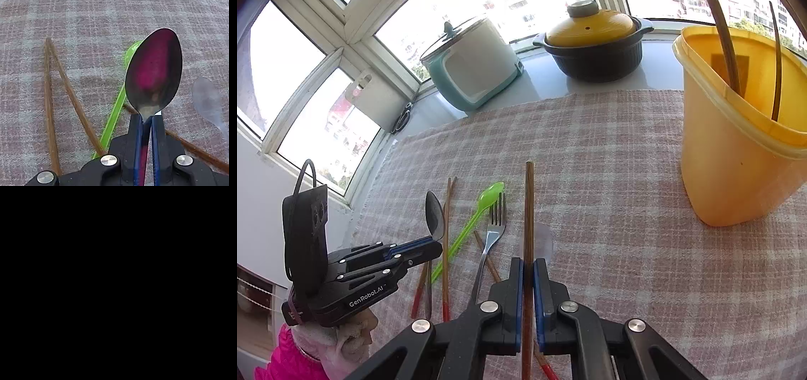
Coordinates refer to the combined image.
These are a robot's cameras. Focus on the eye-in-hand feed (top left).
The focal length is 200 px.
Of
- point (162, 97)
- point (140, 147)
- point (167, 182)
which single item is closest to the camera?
point (167, 182)

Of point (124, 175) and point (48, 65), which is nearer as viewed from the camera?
point (124, 175)

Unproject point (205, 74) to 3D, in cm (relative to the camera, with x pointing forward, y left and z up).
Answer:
(22.0, -10.6, 2.1)

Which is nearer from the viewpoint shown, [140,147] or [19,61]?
[140,147]

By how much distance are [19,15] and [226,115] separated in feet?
0.880

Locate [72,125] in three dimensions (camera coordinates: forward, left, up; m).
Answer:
(0.180, 0.038, -0.029)

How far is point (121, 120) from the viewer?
0.187 metres

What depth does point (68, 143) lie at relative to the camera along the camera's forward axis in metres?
0.173

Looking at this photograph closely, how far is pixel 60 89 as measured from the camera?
190 millimetres

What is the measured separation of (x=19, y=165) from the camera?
6.26 inches

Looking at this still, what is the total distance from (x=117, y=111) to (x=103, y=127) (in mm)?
19

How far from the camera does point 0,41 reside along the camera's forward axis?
0.651 feet

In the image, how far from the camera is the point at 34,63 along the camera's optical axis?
0.195 m

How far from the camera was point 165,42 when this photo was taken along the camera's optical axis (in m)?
0.112

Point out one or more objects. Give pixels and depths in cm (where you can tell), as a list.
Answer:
- polished metal spoon [154,75]: 11.5 cm
- clear plastic spoon [208,101]

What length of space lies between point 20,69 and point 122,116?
112 mm

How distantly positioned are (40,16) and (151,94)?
173 mm

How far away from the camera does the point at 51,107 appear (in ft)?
0.598
